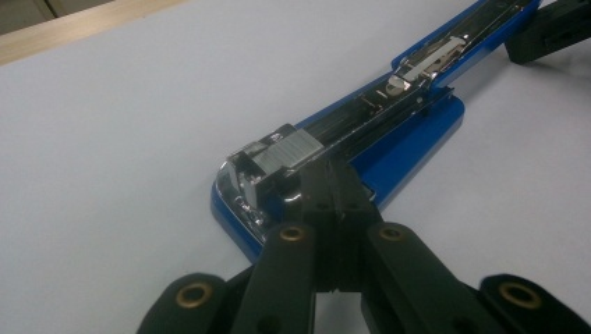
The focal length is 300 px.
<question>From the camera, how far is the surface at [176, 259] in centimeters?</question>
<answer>about 11.7 cm</answer>
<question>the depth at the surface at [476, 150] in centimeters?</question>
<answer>about 15.1 cm</answer>
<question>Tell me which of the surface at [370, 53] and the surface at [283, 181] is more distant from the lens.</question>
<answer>the surface at [370, 53]</answer>
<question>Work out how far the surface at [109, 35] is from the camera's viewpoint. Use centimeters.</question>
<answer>about 21.9 cm</answer>
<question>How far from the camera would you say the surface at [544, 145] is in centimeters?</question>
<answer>about 15.3 cm</answer>
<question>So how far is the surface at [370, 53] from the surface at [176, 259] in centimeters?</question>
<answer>about 17.3 cm</answer>
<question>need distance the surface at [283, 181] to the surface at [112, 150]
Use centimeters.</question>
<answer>about 11.1 cm</answer>
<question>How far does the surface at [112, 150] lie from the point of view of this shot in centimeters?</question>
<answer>about 15.2 cm</answer>
